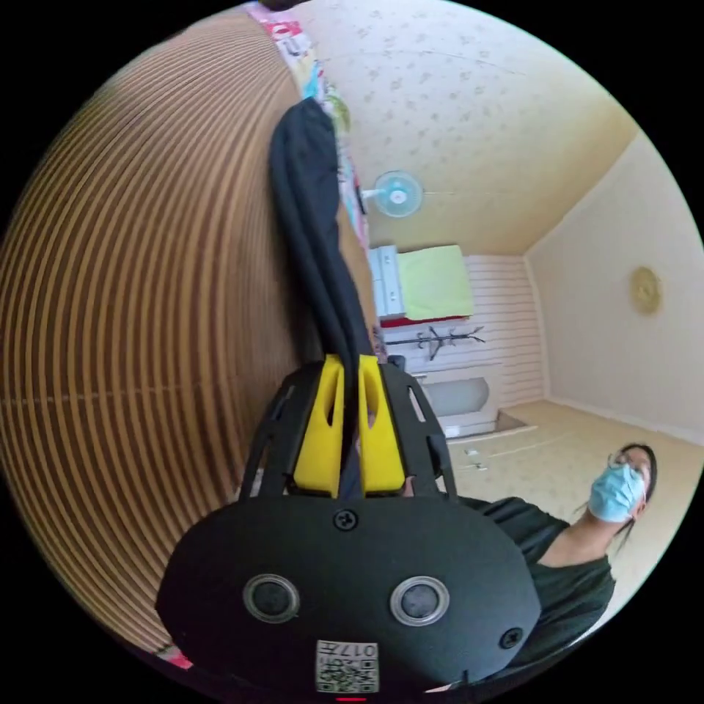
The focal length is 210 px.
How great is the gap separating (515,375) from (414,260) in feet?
6.686

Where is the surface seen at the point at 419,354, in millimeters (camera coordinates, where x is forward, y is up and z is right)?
(2474, 56, 778)

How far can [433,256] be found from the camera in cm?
220.5

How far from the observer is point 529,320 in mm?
2302

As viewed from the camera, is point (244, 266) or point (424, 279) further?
point (424, 279)

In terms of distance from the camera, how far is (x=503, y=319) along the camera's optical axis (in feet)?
7.714

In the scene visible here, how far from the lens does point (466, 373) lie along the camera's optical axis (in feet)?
7.688

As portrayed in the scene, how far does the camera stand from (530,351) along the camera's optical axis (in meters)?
2.304

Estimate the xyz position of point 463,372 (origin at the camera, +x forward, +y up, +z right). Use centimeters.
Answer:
(234.5, -16.0, 132.2)

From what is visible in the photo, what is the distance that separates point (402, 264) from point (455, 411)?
193.3 cm

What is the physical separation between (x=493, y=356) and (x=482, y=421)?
0.877 m

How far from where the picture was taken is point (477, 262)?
2388 mm

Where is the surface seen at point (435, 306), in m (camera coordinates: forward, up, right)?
(2.226, 0.599, 0.911)

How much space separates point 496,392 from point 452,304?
4.266 feet

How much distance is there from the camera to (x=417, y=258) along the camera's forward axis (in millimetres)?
2247

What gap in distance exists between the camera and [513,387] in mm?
2345

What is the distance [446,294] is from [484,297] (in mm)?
694

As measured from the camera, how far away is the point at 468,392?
2373 mm

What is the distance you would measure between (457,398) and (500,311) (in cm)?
132.9
